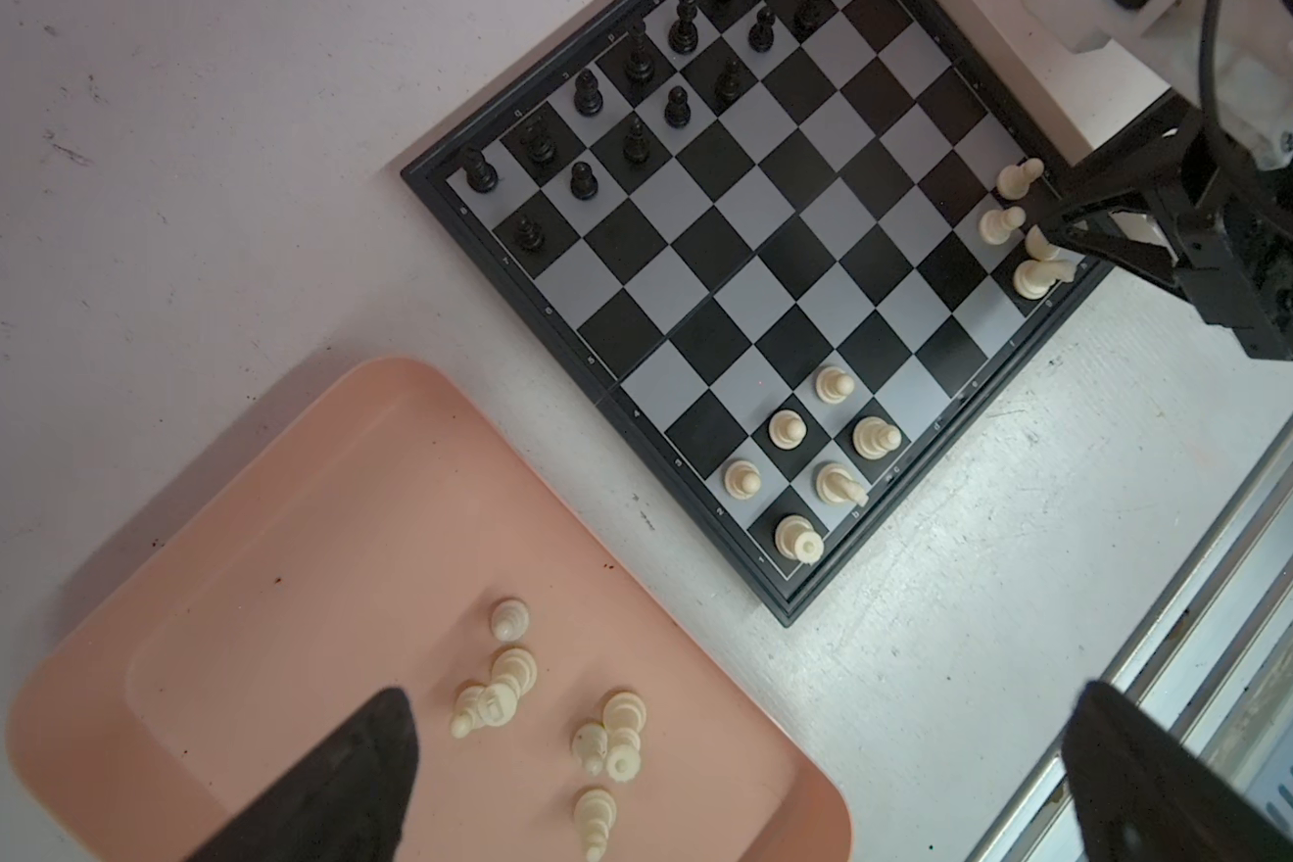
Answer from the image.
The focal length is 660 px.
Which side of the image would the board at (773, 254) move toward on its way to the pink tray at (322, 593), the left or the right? Left
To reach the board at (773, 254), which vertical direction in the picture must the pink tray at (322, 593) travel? Up
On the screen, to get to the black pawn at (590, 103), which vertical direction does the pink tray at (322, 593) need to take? Up
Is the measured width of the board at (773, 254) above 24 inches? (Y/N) N
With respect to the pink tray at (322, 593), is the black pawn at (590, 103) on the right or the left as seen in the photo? Right
